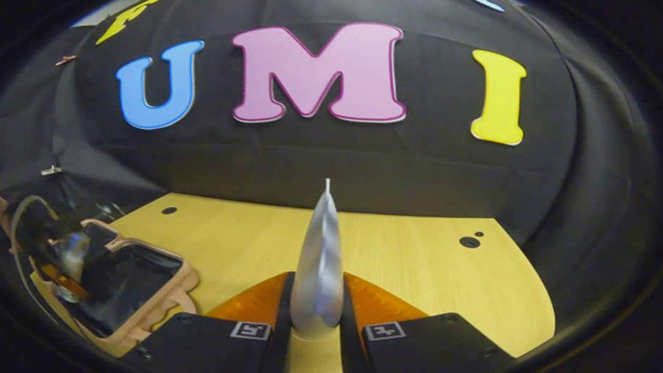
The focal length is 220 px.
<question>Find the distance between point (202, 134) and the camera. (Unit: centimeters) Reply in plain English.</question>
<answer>The distance from the camera to point (202, 134) is 48.9 centimeters.</answer>
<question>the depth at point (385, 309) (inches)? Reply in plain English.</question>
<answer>The distance from the camera to point (385, 309) is 3.5 inches.</answer>
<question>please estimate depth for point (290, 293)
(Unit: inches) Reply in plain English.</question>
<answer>Looking through the camera, point (290, 293) is about 4.1 inches away.</answer>
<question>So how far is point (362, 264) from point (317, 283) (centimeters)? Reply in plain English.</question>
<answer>The straight-line distance between point (362, 264) and point (317, 283) is 32.2 centimeters.</answer>
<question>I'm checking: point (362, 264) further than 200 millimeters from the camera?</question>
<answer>yep</answer>
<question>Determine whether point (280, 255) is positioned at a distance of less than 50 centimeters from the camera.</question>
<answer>yep</answer>
